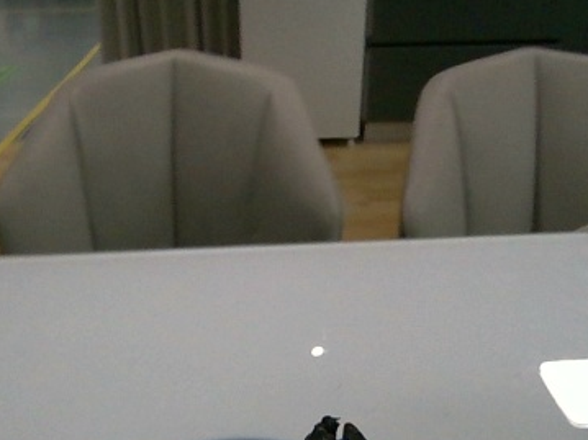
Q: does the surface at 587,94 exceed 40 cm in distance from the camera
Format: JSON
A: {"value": true}
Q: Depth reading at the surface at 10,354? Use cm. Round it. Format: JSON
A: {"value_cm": 59}
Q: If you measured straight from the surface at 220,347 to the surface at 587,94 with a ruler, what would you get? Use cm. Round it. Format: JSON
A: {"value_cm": 69}
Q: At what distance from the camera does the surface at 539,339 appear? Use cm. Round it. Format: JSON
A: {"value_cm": 62}
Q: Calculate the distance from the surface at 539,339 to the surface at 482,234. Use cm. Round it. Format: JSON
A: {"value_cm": 37}
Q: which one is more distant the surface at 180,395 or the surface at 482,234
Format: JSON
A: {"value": "surface at 482,234"}
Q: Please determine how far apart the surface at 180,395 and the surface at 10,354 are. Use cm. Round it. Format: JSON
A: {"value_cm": 18}
